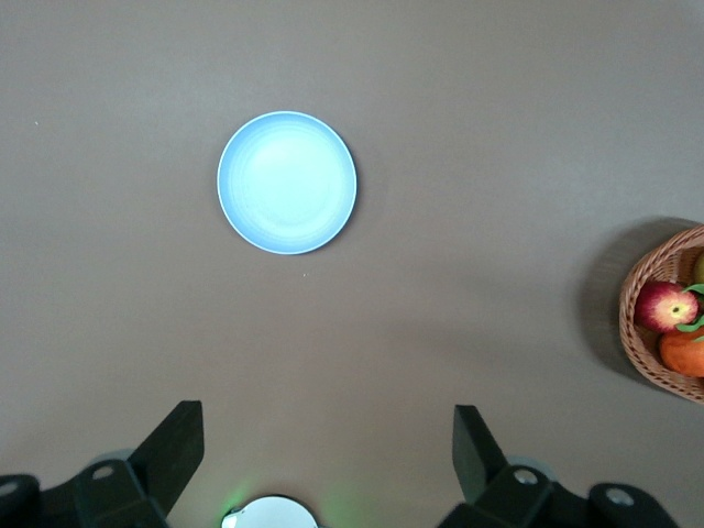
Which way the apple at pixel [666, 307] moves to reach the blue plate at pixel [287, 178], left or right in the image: left.
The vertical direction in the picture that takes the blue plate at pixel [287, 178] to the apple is down.
